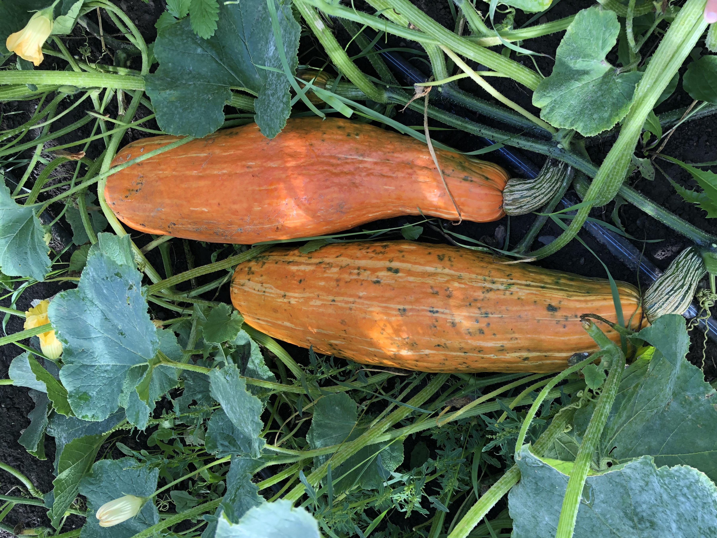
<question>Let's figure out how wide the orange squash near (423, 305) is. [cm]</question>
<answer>12.4</answer>
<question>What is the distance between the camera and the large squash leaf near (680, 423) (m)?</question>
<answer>0.565</answer>
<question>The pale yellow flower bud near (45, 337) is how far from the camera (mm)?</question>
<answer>700</answer>
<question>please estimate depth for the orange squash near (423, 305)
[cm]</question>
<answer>66.8</answer>
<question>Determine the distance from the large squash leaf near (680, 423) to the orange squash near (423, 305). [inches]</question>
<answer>9.8</answer>
